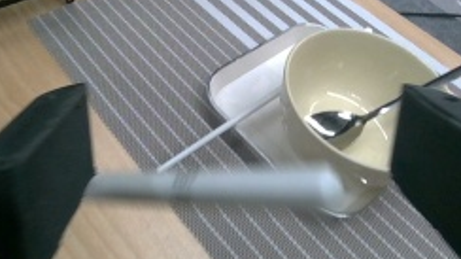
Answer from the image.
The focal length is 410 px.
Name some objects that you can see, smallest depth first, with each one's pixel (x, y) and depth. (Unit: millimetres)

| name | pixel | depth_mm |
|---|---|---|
| cream bowl | [333, 69] | 327 |
| white tray | [240, 84] | 353 |

